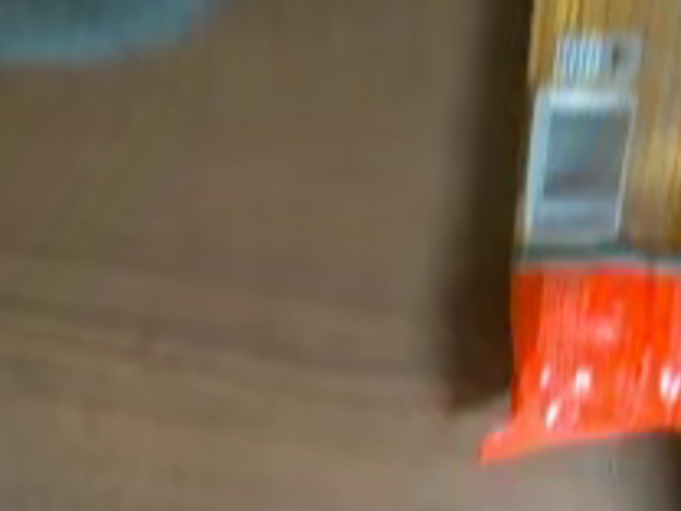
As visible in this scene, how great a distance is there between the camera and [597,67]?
30.8 centimetres

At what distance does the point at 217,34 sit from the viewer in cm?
35.1

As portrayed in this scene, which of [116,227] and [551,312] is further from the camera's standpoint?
[116,227]

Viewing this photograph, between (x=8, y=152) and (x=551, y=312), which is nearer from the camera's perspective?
(x=551, y=312)

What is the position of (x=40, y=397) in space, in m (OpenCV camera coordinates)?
(-0.103, 0.049, 0.353)

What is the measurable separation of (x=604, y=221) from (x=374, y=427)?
10.1cm

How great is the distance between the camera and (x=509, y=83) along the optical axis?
0.347 m

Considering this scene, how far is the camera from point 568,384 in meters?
0.299

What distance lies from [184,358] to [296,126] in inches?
3.34

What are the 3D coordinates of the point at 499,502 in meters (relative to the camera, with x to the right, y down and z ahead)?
(0.049, 0.079, 0.348)

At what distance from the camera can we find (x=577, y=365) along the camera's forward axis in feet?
0.977

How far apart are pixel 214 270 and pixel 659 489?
156mm

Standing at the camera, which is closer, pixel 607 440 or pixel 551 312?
pixel 551 312

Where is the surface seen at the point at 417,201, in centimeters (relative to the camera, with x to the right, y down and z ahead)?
(2.3, -1.7, 34.8)

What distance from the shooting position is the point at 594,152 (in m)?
0.304

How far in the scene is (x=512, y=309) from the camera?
1.028 ft

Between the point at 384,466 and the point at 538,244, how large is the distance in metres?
0.092

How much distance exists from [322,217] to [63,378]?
0.337 feet

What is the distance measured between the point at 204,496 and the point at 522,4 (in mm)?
188

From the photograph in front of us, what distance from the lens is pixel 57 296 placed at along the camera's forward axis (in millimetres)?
352

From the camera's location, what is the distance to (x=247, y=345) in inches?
13.79
